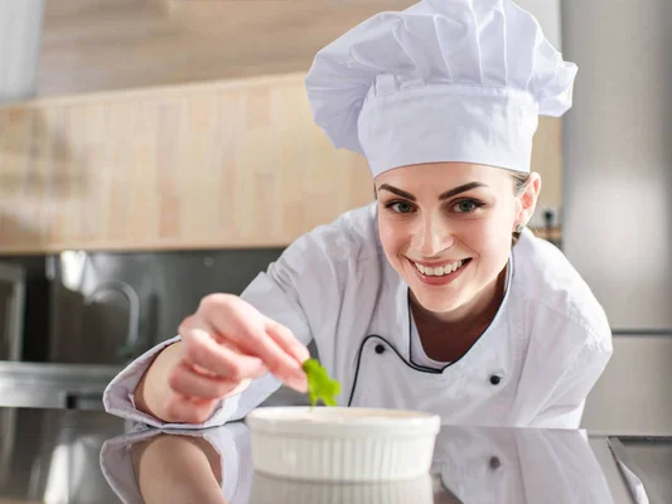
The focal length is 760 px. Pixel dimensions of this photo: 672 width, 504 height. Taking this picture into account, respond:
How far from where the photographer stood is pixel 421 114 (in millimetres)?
921

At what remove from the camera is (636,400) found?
1859 millimetres

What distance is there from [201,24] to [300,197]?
0.75 meters

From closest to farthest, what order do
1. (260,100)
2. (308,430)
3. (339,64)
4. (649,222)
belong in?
(308,430) → (339,64) → (649,222) → (260,100)

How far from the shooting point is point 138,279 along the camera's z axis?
254 centimetres

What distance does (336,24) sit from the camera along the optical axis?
7.95 ft

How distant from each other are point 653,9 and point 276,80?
1075 millimetres

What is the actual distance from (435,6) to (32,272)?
2.22 meters

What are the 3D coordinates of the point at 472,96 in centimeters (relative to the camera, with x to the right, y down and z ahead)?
(17, -19, 93)

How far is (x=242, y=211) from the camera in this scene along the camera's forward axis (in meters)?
2.30

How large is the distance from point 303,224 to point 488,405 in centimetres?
124

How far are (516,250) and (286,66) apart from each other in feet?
4.85

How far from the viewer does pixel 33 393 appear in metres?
2.25

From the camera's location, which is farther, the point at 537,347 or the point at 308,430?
the point at 537,347

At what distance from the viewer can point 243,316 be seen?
56cm

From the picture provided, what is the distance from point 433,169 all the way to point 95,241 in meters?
1.80

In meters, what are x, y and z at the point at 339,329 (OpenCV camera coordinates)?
(0.01, 0.11, 1.12)

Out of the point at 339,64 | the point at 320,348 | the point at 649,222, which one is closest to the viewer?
the point at 339,64

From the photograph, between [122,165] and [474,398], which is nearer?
[474,398]

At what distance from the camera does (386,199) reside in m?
0.95

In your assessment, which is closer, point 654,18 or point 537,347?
point 537,347

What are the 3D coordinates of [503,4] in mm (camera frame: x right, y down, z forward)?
(197, -292, 888)

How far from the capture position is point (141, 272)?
2539mm
